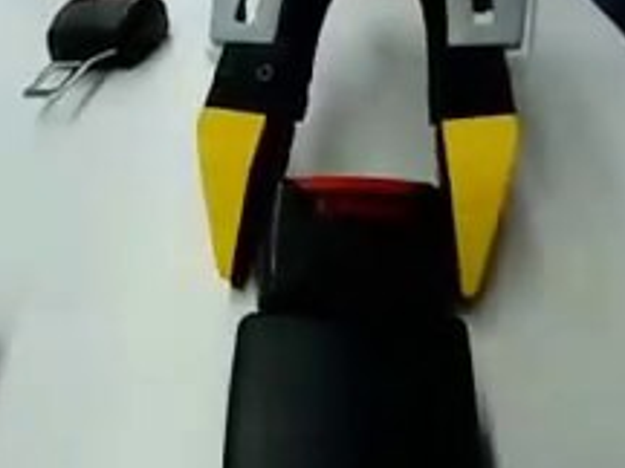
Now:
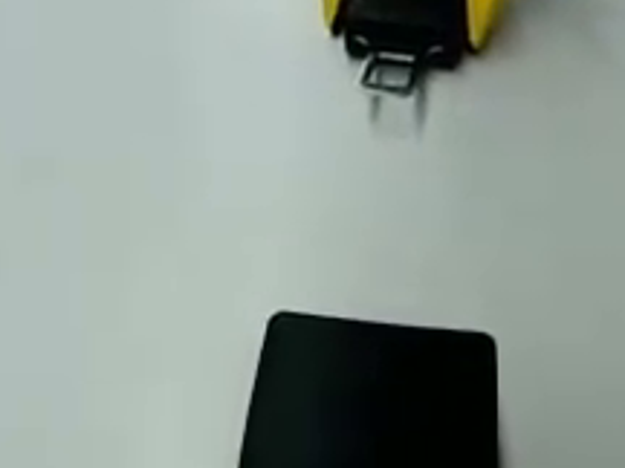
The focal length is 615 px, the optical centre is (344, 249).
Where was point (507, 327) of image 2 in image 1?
[43, 272]
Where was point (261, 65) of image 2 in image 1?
out of view
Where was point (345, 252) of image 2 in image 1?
out of view
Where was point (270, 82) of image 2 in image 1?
out of view
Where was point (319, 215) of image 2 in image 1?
out of view
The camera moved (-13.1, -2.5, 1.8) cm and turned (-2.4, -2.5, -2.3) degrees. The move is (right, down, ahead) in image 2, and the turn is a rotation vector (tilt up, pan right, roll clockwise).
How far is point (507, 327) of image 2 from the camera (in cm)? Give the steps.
In image 1: (43, 272)
Lens distortion: too large to triangulate
Depth ≈ 16.2 cm
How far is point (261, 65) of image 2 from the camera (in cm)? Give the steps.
In image 1: out of view, so can't triangulate
Depth ≈ 25.1 cm
